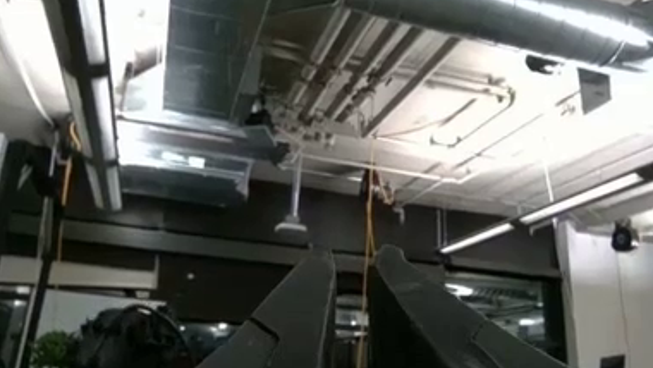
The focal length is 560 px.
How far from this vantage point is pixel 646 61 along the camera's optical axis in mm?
2618

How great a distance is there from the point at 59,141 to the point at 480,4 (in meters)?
3.328

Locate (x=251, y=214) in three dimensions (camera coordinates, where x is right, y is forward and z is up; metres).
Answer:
(-0.682, 5.044, -0.273)

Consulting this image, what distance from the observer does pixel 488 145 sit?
4142 millimetres

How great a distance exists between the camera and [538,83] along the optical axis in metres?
3.478

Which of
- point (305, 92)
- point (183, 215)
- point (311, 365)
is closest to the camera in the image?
point (311, 365)

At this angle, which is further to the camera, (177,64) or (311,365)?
(177,64)

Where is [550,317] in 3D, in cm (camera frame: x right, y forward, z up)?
(204.9, 513.2, -121.9)

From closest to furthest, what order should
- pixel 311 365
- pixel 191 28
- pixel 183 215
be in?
pixel 311 365, pixel 191 28, pixel 183 215

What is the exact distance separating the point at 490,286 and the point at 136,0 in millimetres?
3936

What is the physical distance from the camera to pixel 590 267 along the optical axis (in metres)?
5.033

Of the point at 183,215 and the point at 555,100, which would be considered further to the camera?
the point at 183,215

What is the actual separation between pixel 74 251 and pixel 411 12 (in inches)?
144.54

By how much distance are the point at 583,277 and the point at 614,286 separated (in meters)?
0.273

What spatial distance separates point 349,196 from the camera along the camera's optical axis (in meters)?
5.272

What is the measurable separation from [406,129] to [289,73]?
3.399ft

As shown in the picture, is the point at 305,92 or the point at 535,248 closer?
the point at 305,92

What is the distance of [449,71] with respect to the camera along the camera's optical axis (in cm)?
345.4

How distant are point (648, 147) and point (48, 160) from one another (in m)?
4.455

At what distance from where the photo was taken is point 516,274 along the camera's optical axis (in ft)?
16.877

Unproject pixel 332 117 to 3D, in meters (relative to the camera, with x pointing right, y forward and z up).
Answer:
(0.040, 3.993, 0.473)

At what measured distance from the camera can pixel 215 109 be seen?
350.1cm

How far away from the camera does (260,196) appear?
5112 millimetres
